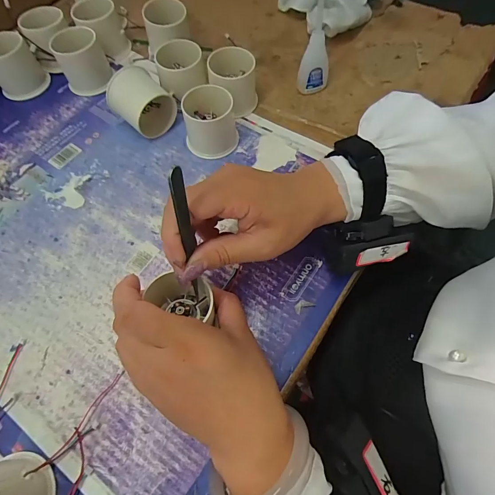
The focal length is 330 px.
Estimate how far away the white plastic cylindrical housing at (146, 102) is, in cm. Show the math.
Edge pixels: (113, 74), (169, 130)
Real size: about 8.4 cm
Size in the image = sqrt((169 - 113)^2 + (130 - 74)^2) = 79 px
Depth = focal length * real size / size in the image = 330 * 8.4 / 79 = 35.1 cm
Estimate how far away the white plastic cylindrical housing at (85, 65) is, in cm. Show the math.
Edge pixels: (66, 28), (99, 94)
Real size: about 8.5 cm
Size in the image = sqrt((99 - 66)^2 + (94 - 28)^2) = 74 px
Depth = focal length * real size / size in the image = 330 * 8.5 / 74 = 37.9 cm
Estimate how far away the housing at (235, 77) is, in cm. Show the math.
Edge pixels: (235, 46), (235, 117)
Real size: about 7.9 cm
Size in the image = 117 - 46 = 71 px
Depth = focal length * real size / size in the image = 330 * 7.9 / 71 = 36.7 cm
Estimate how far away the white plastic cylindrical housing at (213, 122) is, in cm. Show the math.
Edge pixels: (210, 84), (210, 159)
Real size: about 7.9 cm
Size in the image = 159 - 84 = 75 px
Depth = focal length * real size / size in the image = 330 * 7.9 / 75 = 34.8 cm
